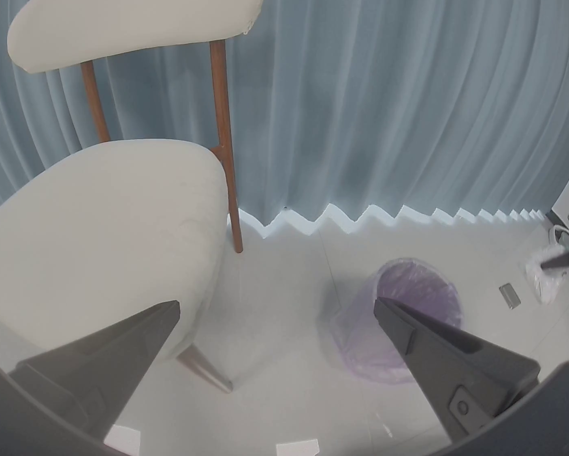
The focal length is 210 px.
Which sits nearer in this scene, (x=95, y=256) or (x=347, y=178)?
(x=95, y=256)

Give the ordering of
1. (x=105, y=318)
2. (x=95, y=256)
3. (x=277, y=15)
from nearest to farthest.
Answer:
(x=105, y=318)
(x=95, y=256)
(x=277, y=15)

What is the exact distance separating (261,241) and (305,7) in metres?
0.77

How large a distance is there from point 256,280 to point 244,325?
6.35 inches

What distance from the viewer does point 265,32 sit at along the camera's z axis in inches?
13.69

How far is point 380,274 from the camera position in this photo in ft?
1.45

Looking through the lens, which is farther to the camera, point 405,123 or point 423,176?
point 423,176

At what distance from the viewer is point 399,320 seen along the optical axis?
7.7 cm

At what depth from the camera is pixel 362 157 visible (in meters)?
0.70

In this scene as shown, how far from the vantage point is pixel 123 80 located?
0.35 metres

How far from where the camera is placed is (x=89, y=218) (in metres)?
0.20

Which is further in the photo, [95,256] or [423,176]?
[423,176]

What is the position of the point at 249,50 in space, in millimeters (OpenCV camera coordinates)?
(-81, -426, 395)

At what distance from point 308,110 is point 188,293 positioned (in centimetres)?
56.3

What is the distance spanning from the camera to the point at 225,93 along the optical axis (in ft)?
1.10

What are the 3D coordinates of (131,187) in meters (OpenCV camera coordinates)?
(-0.207, -0.050, 0.239)

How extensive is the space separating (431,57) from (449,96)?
0.471 feet

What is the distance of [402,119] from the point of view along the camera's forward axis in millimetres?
556

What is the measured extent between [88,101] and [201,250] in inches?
18.29

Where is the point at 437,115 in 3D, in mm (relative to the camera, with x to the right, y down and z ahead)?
(546, -374, 578)

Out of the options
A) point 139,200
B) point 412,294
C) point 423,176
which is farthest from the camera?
point 423,176

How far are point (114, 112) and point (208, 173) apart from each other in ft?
1.34

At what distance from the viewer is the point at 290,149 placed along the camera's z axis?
0.62 meters
